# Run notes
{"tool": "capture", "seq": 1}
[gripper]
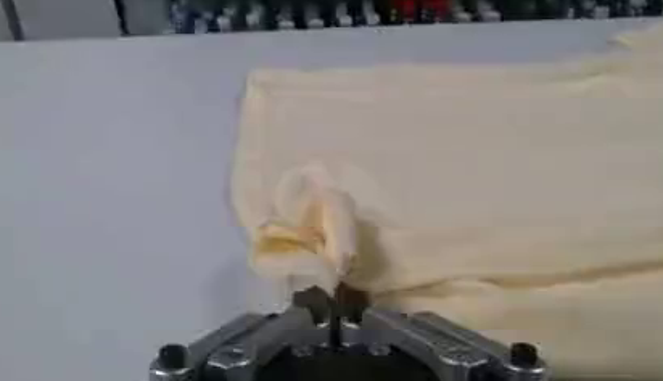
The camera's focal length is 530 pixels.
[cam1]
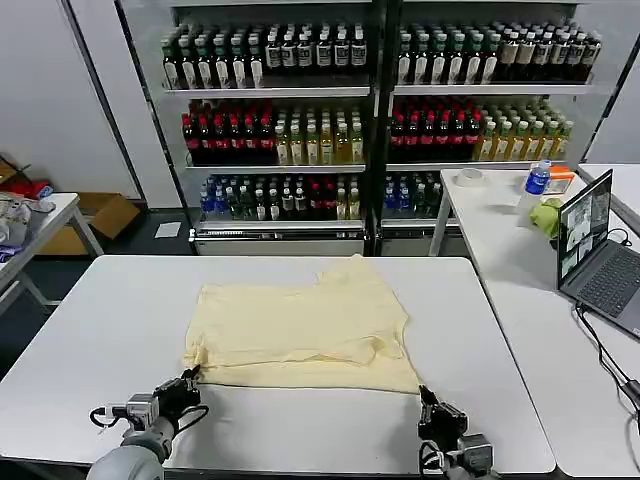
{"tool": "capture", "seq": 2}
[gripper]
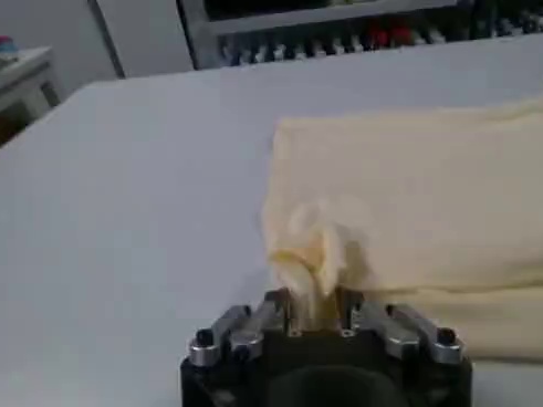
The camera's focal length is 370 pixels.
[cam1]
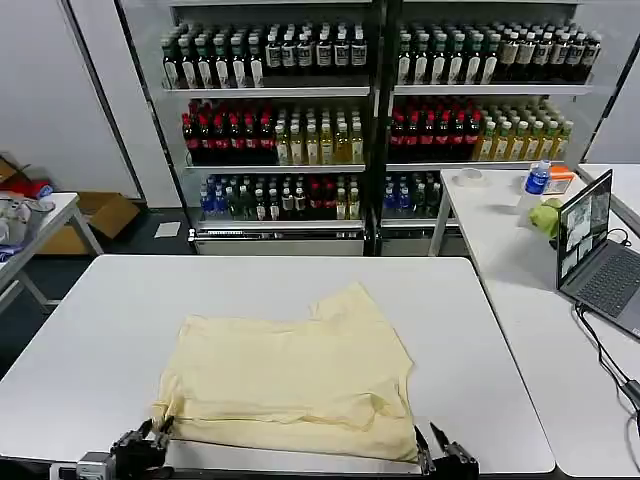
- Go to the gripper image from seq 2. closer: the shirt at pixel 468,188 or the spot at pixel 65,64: shirt at pixel 468,188
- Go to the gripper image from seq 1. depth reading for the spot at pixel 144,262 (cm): 24
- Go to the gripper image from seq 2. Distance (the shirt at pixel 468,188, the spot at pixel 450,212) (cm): 4
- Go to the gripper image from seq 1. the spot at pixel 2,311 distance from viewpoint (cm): 21
